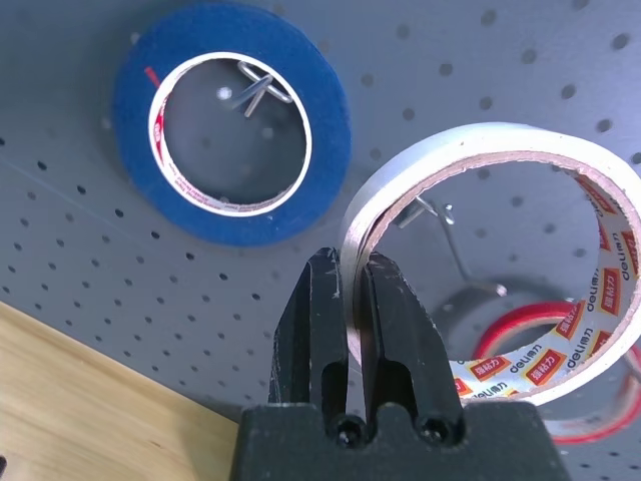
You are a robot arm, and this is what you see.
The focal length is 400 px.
Which of these is closer to the viewer: the metal hook @ (441, 214) or the white tape roll @ (481, 150)? Return JSON.
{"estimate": "white tape roll"}
For the log: distance between the white tape roll @ (481, 150) and the metal hook @ (441, 214) (centimetres)? Return JSON.
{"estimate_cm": 12.4}
I want to know how far pixel (564, 182) is from pixel (195, 202). (Unit: centimetres) Return JSON.
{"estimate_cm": 18.9}
what is distance between pixel (579, 257) and pixel (57, 390)
(Unit: centimetres) Return JSON.
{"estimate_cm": 34.4}
How much more distant than pixel (396, 111) is pixel (57, 390) (centimetres)? Return JSON.
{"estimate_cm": 8.4}
Measure pixel (275, 179) to pixel (396, 111), straight line. (Unit: centimetres) Return JSON.
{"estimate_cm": 7.1}
